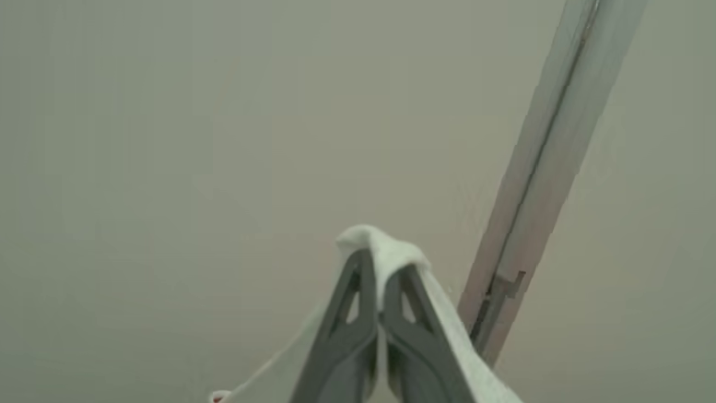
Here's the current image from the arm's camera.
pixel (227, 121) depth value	0.431 metres.
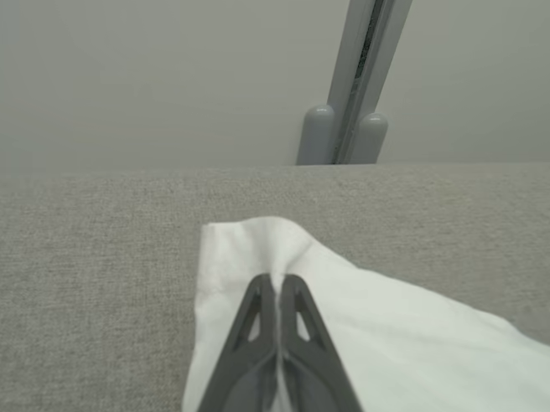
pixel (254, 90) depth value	0.513 metres.
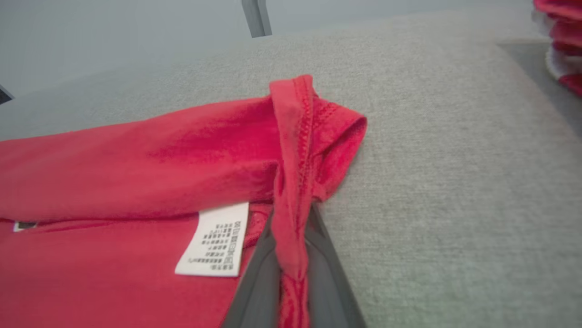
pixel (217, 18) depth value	0.562 metres.
